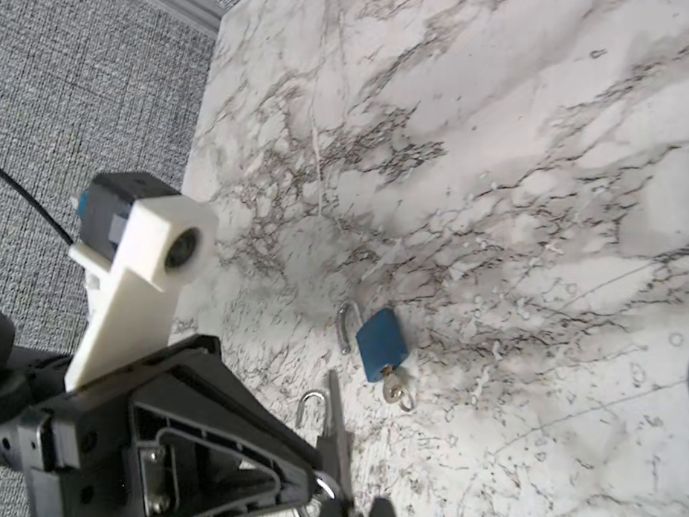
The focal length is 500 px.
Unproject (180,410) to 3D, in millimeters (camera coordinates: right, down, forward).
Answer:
(-66, 57, 206)

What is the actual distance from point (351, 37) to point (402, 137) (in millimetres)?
156

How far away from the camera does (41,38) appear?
747 millimetres

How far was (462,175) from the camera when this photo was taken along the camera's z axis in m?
0.334

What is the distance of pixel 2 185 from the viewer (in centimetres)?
71.5

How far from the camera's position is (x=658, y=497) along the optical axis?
0.677 ft

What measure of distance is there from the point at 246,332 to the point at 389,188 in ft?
0.736

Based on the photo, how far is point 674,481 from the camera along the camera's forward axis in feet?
0.666

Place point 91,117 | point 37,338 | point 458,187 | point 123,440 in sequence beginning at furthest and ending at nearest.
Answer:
1. point 91,117
2. point 37,338
3. point 458,187
4. point 123,440

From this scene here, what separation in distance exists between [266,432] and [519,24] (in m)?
0.285

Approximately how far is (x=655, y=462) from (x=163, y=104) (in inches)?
33.11

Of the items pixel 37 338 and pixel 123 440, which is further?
pixel 37 338

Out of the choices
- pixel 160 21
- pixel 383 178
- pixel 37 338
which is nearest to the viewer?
pixel 383 178

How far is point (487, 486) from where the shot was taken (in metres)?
0.269

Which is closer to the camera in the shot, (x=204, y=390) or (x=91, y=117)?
(x=204, y=390)

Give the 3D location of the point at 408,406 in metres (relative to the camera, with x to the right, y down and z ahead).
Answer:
(0.043, 0.090, 0.327)

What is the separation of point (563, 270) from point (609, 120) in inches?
3.14

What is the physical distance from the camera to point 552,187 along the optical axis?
0.278m

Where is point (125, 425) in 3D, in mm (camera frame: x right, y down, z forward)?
(-87, 63, 207)

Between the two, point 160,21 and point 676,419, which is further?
point 160,21

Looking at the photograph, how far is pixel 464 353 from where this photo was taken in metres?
0.301

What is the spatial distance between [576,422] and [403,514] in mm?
127

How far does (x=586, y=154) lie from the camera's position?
0.265m
